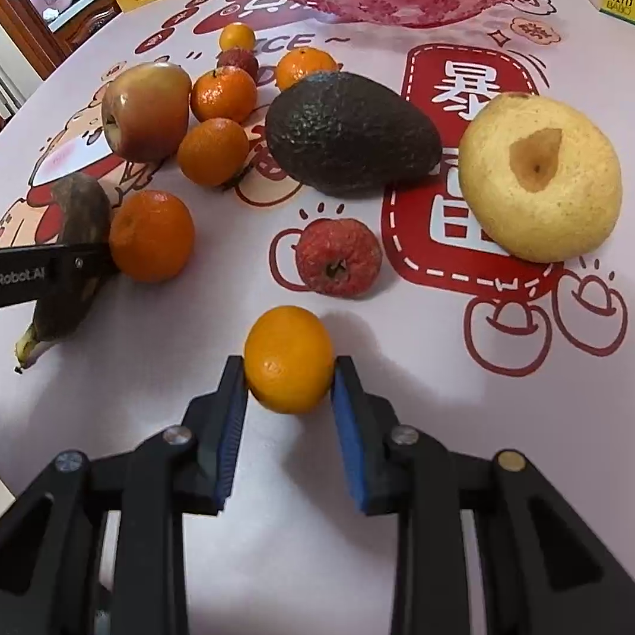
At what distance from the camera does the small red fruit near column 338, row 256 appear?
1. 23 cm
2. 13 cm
2. 13 cm
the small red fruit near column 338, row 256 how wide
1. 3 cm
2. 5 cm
1. 3 cm
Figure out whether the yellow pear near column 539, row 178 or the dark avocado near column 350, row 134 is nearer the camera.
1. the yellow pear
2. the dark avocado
1. the yellow pear
